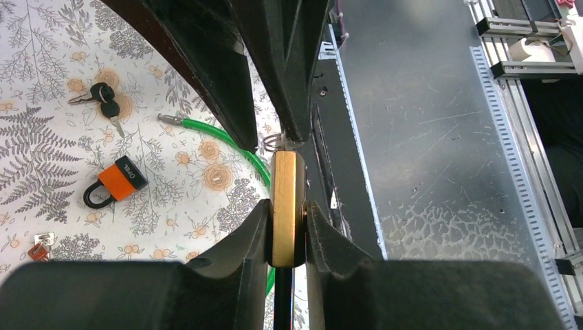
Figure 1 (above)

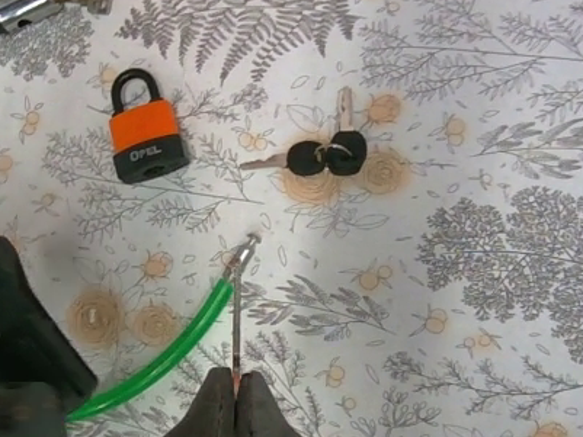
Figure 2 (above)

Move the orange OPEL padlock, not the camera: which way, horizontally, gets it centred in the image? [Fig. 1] Right
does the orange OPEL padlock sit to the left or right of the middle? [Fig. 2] Left
